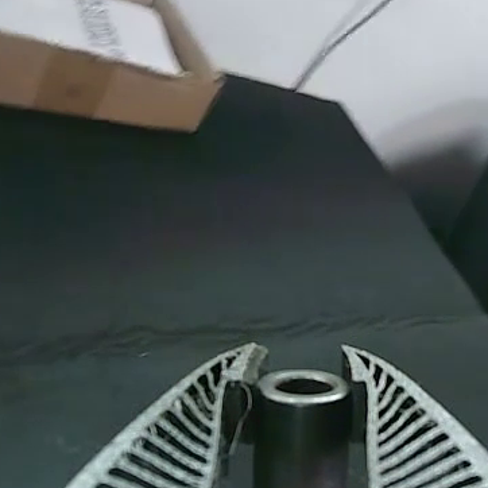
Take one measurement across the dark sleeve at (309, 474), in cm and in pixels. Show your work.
Real span ≈ 1.8 cm
Edges: (253, 471), (346, 477)
Span in pixels = √((346 - 253)² + (477 - 471)²) = 93 px
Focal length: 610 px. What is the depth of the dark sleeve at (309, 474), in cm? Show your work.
Distance from the camera = focal length · real span / span in pixels = 610 · 1.8 / 93 = 11.8 cm
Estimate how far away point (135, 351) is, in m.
0.33
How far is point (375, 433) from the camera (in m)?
0.10
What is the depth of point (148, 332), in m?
0.34
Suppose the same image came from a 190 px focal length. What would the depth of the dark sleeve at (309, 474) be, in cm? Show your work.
Distance from the camera = focal length · real span / span in pixels = 190 · 1.8 / 93 = 3.7 cm
